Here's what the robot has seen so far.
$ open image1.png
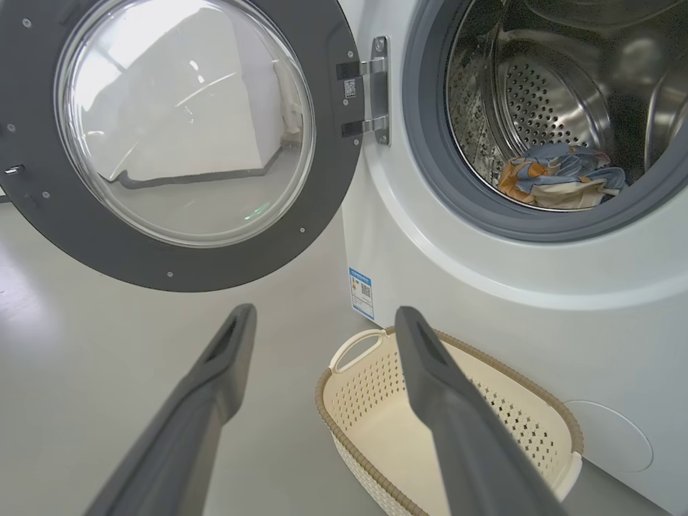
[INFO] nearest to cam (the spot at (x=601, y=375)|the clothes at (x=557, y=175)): The spot at (x=601, y=375).
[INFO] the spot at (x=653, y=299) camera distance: 14 in.
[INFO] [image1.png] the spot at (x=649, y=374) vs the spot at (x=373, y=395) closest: The spot at (x=649, y=374).
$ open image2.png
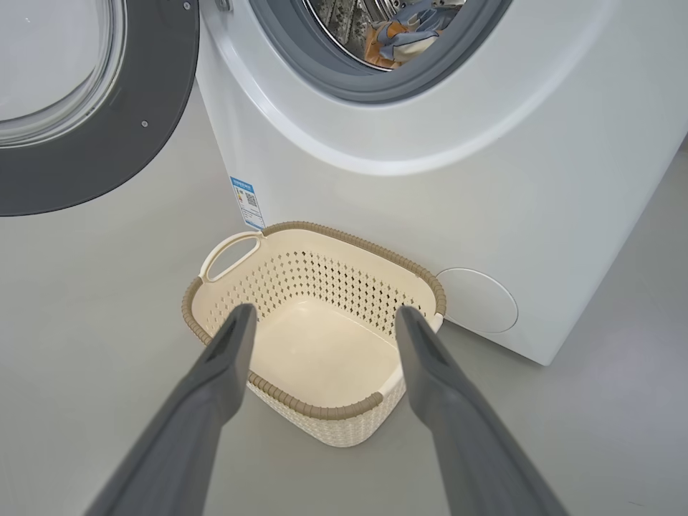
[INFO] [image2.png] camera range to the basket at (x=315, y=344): 20 in.
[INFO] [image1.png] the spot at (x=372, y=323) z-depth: 30 in.
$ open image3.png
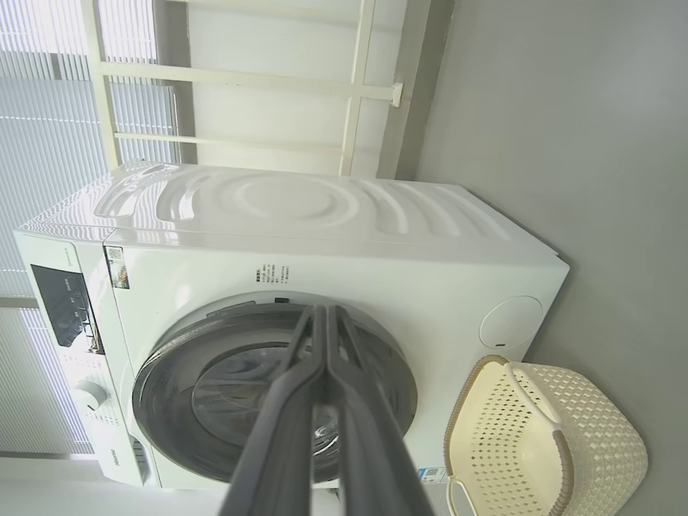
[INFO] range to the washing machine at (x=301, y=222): 22 in.
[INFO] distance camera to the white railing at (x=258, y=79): 40 in.
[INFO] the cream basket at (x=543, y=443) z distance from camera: 25 in.
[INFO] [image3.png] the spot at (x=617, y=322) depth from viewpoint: 20 in.
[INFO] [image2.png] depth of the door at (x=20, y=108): 13 in.
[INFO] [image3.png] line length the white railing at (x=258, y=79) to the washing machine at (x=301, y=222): 27 in.
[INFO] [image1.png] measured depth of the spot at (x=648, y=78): 21 in.
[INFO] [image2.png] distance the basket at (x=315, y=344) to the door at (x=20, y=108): 18 in.
